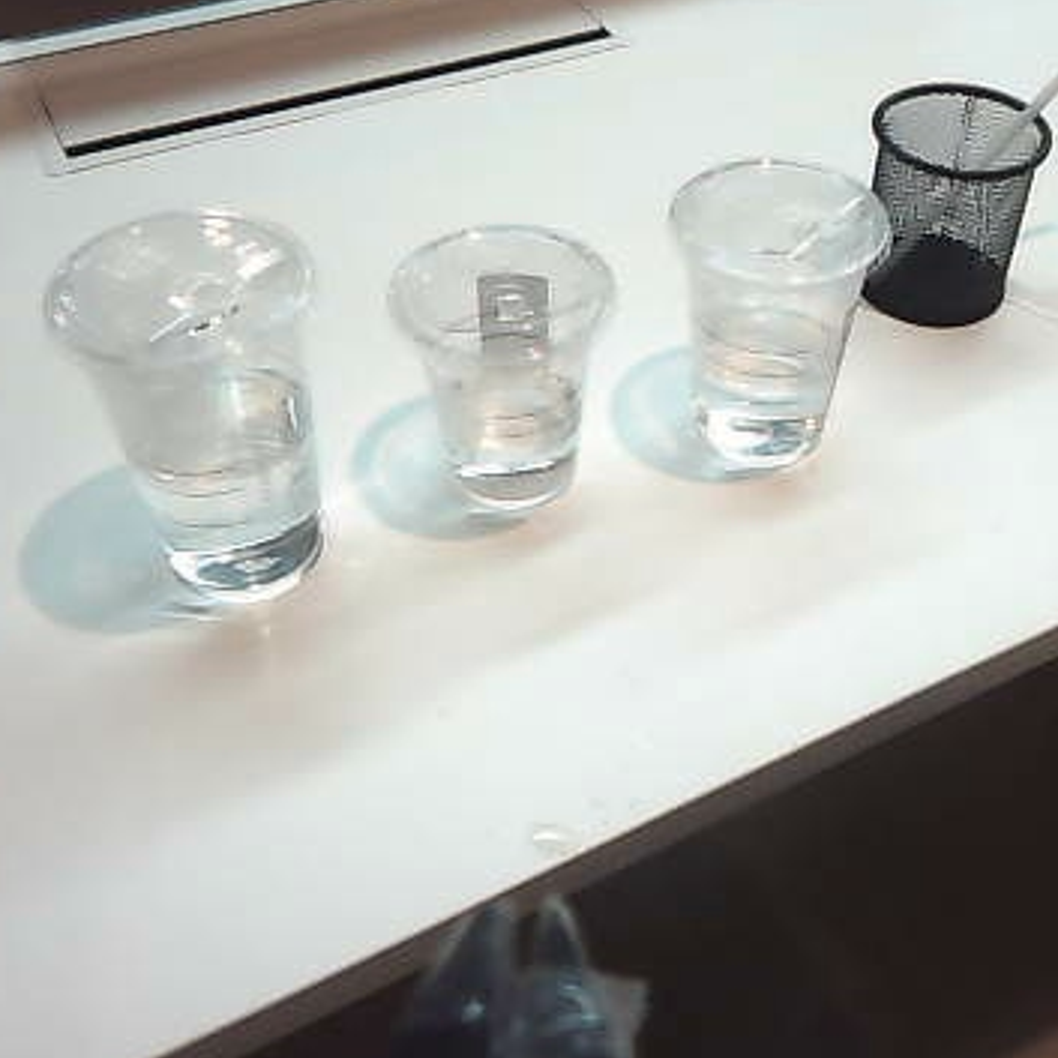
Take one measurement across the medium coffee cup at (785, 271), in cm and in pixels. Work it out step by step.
Physical size: about 14.2 cm
Edge pixels: (770, 155), (810, 452)
Size in pixels = sqrt((810 - 770)^2 + (452 - 155)^2) = 300 px
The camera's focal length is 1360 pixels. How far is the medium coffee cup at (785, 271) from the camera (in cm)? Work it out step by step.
Distance = focal length * physical size / size in pixels = 1360 * 14.2 / 300 = 64.4 cm
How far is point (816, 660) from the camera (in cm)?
57.0
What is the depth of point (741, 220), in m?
0.613
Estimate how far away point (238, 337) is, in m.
0.492
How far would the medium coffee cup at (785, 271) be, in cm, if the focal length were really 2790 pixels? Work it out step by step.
Distance = focal length * physical size / size in pixels = 2790 * 14.2 / 300 = 132.1 cm
